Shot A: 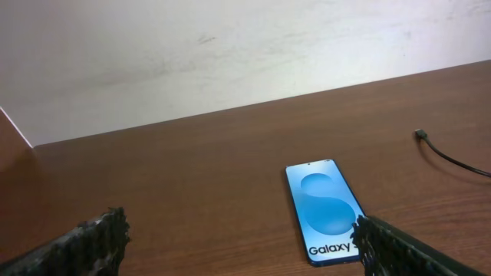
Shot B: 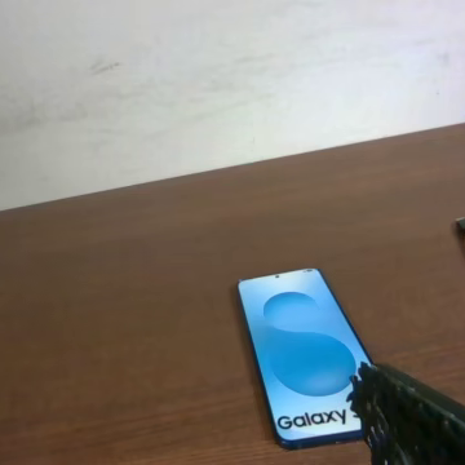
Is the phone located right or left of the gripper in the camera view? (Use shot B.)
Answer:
right
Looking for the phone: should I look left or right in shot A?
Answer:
right
